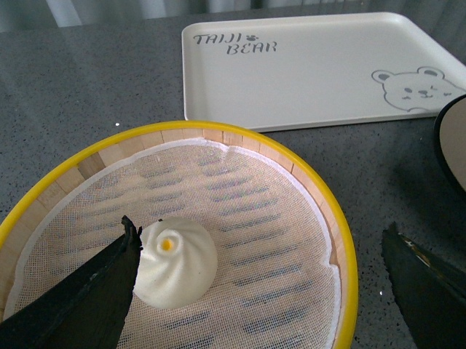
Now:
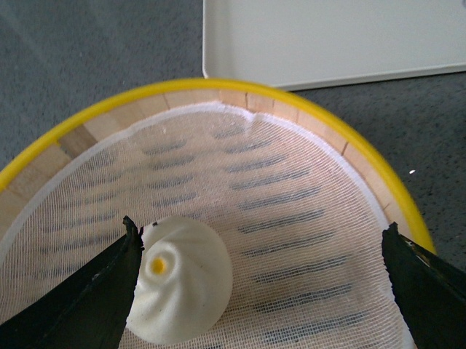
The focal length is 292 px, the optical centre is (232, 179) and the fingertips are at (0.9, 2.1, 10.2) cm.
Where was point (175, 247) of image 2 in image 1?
[178, 233]
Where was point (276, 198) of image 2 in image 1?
[246, 207]
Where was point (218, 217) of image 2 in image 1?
[203, 221]
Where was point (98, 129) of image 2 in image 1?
[108, 157]
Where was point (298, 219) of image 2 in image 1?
[263, 220]
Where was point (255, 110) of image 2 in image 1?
[229, 144]
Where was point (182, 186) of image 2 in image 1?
[174, 200]
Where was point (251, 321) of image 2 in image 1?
[231, 292]
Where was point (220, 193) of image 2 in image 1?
[204, 204]
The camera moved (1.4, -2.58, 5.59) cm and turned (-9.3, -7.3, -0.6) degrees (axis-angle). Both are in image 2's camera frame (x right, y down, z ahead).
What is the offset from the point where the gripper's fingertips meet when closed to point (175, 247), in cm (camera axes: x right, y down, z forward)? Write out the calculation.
In image 1: (178, 233)
Lens distortion: small
With the camera's turn undone = (178, 233) rotated by (9.3, 7.3, 0.6) degrees = (216, 184)
Parallax in y = 184 - 247 = -63 px
Pixels from centre = 184 - 179 = 5 px
Depth = (focal length · move down - pixels from centre · move ahead) / parallax = (292 · (-2.58) - 5 · 5.59) / (-63) = (-753.36 - 27.95) / (-63) = -781.31 / (-63) = 12.4 cm
Right of the camera = (x - centre x) · depth / focal length = (175 - 232) · 12.4 / 292 = -2.4 cm
Down from the camera = (y - centre y) · depth / focal length = (247 - 179) · 12.4 / 292 = 2.9 cm
Offset = (right, down, depth) - fingertips = (-2.4, 2.9, 12.4) - (0.9, 2.1, 10.2) = (-3.3, 0.8, 2.2) cm
Between the fingers? no
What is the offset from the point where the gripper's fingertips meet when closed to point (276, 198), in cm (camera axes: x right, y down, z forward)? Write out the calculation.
In image 1: (246, 207)
Lens distortion: small
With the camera's turn undone = (246, 207) rotated by (9.3, 7.3, 0.6) degrees = (284, 160)
Parallax in y = 160 - 198 = -38 px
Pixels from centre = 160 - 179 = -19 px
Depth = (focal length · move down - pixels from centre · move ahead) / parallax = (292 · (-2.58) - (-19) · 5.59) / (-38) = (-753.36 - (-106.21)) / (-38) = -647.15 / (-38) = 17.0 cm
Right of the camera = (x - centre x) · depth / focal length = (276 - 232) · 17.0 / 292 = 2.6 cm
Down from the camera = (y - centre y) · depth / focal length = (198 - 179) · 17.0 / 292 = 1.1 cm
Offset = (right, down, depth) - fingertips = (2.6, 1.1, 17.0) - (0.9, 2.1, 10.2) = (1.7, -1.0, 6.8) cm
Between the fingers? no
